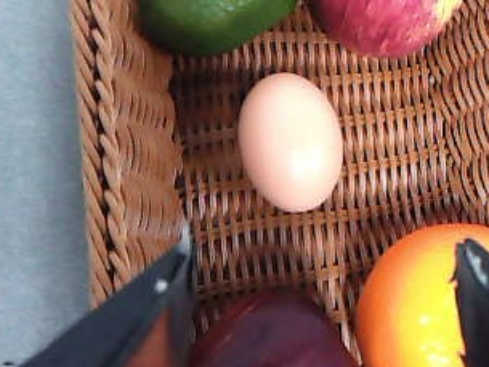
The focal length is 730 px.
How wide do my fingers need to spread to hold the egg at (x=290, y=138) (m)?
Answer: Best guess: 0.04 m.
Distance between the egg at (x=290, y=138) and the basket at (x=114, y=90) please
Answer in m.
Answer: About 0.07 m, straight-line.
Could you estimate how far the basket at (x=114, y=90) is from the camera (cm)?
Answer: Close to 28 cm.
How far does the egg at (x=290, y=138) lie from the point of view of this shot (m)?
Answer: Its depth is about 0.30 m.
